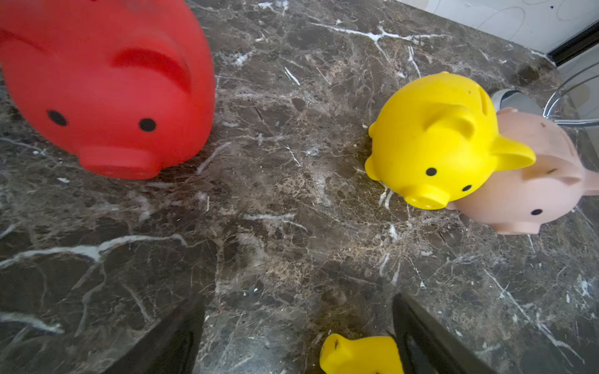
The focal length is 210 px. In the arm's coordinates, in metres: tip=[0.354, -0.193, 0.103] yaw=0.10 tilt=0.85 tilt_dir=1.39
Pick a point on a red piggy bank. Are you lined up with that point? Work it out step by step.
Red piggy bank: pixel (109, 72)
Spot straight below the gripper: (264, 286)
Gap right in the image ≈ -0.091 m
Gap up in the image ≈ 0.095 m
Image right, in the arm's axes = (cos(yaw), sin(yaw)) = (cos(0.10), sin(0.10)) = (0.995, 0.100)
Image up, in the arm's axes = (-sin(yaw), cos(yaw)) = (-0.100, 0.995)
Move = gap right × image right + gap up × image up = -0.091 × (0.995, 0.100) + 0.095 × (-0.100, 0.995) = (-0.100, 0.085) m
New position = tip + move = (0.354, -0.193) + (-0.100, 0.085) = (0.254, -0.108) m
Length of the move = √((-0.100)² + 0.085²) = 0.131 m
Lined up (within 0.02 m)? 0.131 ≥ 0.02, so no
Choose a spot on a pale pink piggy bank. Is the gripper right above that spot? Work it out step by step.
Pale pink piggy bank: pixel (523, 198)
Spot straight below the gripper: (264, 286)
Gap right in the image ≈ 0.218 m
Gap up in the image ≈ 0.069 m
Image right, in the arm's axes = (cos(yaw), sin(yaw)) = (cos(0.10), sin(0.10)) = (0.995, 0.100)
Image up, in the arm's axes = (-sin(yaw), cos(yaw)) = (-0.100, 0.995)
Move = gap right × image right + gap up × image up = 0.218 × (0.995, 0.100) + 0.069 × (-0.100, 0.995) = (0.210, 0.090) m
New position = tip + move = (0.354, -0.193) + (0.210, 0.090) = (0.564, -0.103) m
Length of the move = √(0.210² + 0.090²) = 0.228 m
Lined up (within 0.02 m)? 0.228 ≥ 0.02, so no
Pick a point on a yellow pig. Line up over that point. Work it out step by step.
Yellow pig: pixel (440, 147)
Spot straight below the gripper: (264, 286)
Gap right in the image ≈ 0.116 m
Gap up in the image ≈ 0.096 m
Image right, in the arm's axes = (cos(yaw), sin(yaw)) = (cos(0.10), sin(0.10)) = (0.995, 0.100)
Image up, in the arm's axes = (-sin(yaw), cos(yaw)) = (-0.100, 0.995)
Move = gap right × image right + gap up × image up = 0.116 × (0.995, 0.100) + 0.096 × (-0.100, 0.995) = (0.106, 0.107) m
New position = tip + move = (0.354, -0.193) + (0.106, 0.107) = (0.460, -0.086) m
Length of the move = √(0.106² + 0.107²) = 0.151 m
Lined up to begin with (within 0.02 m)? 0.151 ≥ 0.02, so no
